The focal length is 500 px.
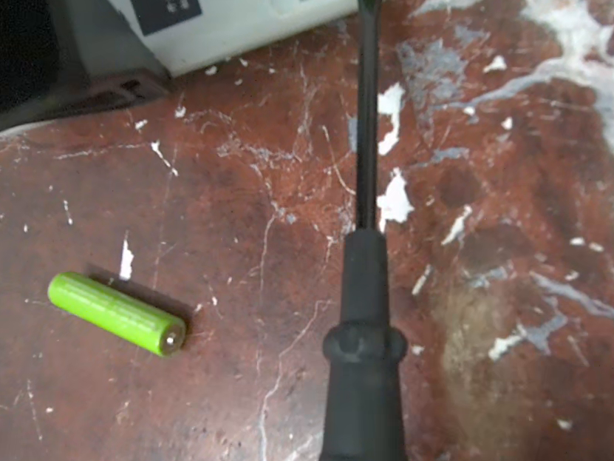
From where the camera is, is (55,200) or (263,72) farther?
(55,200)

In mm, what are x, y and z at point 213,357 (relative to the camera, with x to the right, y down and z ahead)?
(-25, 33, 138)

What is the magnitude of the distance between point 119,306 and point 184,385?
0.088 feet

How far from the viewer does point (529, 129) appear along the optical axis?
0.112 m

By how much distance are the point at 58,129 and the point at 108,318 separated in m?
0.068

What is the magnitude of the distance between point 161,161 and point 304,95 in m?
0.048

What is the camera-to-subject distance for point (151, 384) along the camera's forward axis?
0.476ft

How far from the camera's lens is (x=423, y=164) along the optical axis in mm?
121

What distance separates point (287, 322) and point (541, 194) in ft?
0.225

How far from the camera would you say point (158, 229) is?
152 millimetres

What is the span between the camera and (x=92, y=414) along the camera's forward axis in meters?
0.152

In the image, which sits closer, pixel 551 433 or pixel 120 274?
pixel 551 433

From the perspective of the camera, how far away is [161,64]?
5.38 inches

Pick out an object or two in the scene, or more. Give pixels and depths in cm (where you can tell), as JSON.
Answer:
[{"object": "screwdriver", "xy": [366, 361]}, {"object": "loose battery", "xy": [119, 313], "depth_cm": 14.1}]

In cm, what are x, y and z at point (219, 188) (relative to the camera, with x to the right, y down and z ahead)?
(-2.4, -1.0, 14.5)

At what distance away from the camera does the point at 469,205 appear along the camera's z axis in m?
0.115

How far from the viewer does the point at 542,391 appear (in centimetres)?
10.2

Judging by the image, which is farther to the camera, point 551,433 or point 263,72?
point 263,72
